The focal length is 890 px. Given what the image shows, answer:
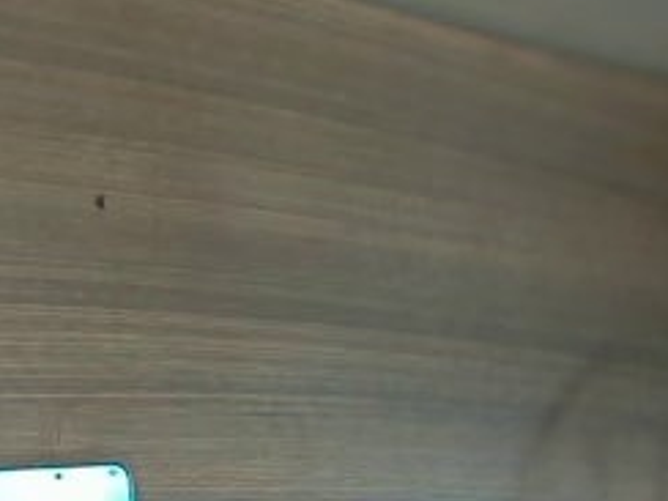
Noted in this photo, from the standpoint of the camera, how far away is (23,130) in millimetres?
442

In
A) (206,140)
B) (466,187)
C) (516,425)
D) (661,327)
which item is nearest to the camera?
(206,140)

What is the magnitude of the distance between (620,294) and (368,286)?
20.1 cm

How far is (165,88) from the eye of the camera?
49.9 centimetres

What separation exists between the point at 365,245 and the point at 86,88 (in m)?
0.182

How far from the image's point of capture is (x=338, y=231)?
52.4 centimetres

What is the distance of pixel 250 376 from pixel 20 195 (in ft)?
0.486

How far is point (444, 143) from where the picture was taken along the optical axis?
23.56 inches

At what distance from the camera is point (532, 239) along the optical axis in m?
0.606

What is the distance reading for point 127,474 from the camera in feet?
1.308

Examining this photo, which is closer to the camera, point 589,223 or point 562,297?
point 562,297

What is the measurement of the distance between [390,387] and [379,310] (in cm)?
4.5

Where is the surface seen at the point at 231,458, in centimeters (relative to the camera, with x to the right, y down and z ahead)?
(-5.1, 10.3, 43.1)

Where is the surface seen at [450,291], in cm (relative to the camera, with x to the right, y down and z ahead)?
(6.7, 2.6, 55.1)

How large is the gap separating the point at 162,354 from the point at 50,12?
0.200 meters

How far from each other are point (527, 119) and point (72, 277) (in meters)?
0.355

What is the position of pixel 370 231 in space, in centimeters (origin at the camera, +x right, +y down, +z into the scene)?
(1.9, -1.0, 53.6)

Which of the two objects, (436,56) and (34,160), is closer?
(34,160)

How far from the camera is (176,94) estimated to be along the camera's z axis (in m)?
0.502

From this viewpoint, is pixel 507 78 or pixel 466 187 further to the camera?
pixel 507 78

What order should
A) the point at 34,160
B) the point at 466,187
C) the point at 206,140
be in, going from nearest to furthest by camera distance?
1. the point at 34,160
2. the point at 206,140
3. the point at 466,187

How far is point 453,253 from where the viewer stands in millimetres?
566

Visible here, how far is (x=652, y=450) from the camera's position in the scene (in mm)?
589
